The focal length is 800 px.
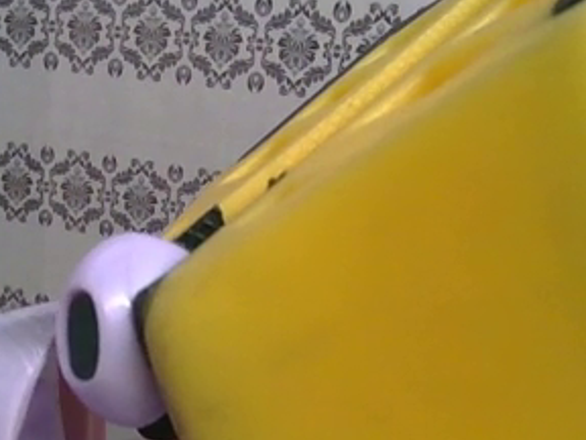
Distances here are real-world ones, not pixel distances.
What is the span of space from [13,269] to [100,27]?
23.0cm

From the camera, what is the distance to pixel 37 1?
66.8 cm

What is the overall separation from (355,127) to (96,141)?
0.63 m

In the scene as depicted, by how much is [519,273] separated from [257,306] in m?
0.02

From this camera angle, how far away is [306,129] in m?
0.09

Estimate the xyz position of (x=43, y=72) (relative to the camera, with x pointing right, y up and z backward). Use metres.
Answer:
(-0.211, 0.125, -0.676)

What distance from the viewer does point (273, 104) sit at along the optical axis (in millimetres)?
634

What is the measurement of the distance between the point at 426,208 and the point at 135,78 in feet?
2.07

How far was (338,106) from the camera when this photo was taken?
87mm

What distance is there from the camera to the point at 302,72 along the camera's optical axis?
626 mm

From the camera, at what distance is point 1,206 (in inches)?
27.79

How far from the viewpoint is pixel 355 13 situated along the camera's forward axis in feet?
2.00

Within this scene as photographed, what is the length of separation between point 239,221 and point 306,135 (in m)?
0.03

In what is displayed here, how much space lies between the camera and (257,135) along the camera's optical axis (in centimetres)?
64.1

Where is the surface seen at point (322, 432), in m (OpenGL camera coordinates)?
(0.002, -0.015, -0.055)

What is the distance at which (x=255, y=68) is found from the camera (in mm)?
634

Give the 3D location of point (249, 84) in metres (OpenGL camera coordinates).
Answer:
(-0.035, 0.103, -0.637)
